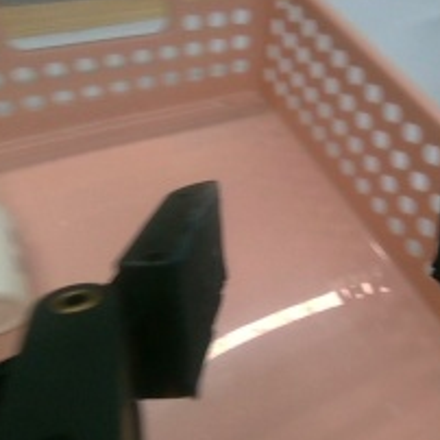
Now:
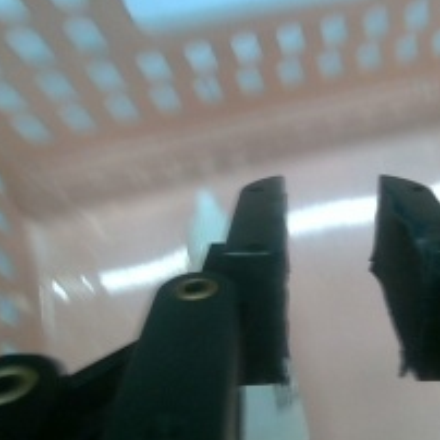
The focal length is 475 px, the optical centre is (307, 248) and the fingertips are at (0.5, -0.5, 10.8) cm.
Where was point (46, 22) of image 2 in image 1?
out of view
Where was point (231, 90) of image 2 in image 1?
[81, 99]
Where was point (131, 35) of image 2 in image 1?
[8, 51]
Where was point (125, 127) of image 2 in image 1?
[2, 124]
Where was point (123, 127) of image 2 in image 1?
[1, 124]
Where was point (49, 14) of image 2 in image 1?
out of view
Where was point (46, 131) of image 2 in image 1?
out of view
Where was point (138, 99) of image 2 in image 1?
[15, 101]
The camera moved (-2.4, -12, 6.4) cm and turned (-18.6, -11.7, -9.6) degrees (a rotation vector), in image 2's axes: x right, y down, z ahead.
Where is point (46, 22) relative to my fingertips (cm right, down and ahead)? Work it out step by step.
Same point in image 1: out of view, so can't triangulate
Depth ≈ 12.5 cm
Right of the camera = (x − centre x) × depth / focal length = (46 − 307) × 12.5 / 475 = -6.9 cm
Down from the camera = (y − centre y) × depth / focal length = (22 − 248) × 12.5 / 475 = -5.9 cm
Offset = (right, down, depth) − fingertips = (-6.9, -5.9, 12.5) − (0.5, -0.5, 10.8) = (-7.4, -5.4, 1.7) cm
Between the fingers? no
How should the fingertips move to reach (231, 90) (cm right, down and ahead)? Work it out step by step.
Same point in image 1: (81, 99)
Lens distortion: small
With the camera's turn undone = (81, 99) rotated by (18.6, 11.7, 9.6) degrees = (205, -111)
Parallax in y = -111 − 90 = -201 px
Pixels from centre = -111 − 248 = -359 px
Depth = (focal length × move down − pixels from centre × move ahead) / parallax = (475 × (-12) − (-359) × 6.4) / (-201) = (-5700 − (-2297.6)) / (-201) = -3402.4 / (-201) = 16.9 cm
Right of the camera = (x − centre x) × depth / focal length = (231 − 307) × 16.9 / 475 = -2.7 cm
Down from the camera = (y − centre y) × depth / focal length = (90 − 248) × 16.9 / 475 = -5.6 cm
Offset = (right, down, depth) − fingertips = (-2.7, -5.6, 16.9) − (0.5, -0.5, 10.8) = (-3.2, -5.1, 6.1) cm
Between the fingers? no
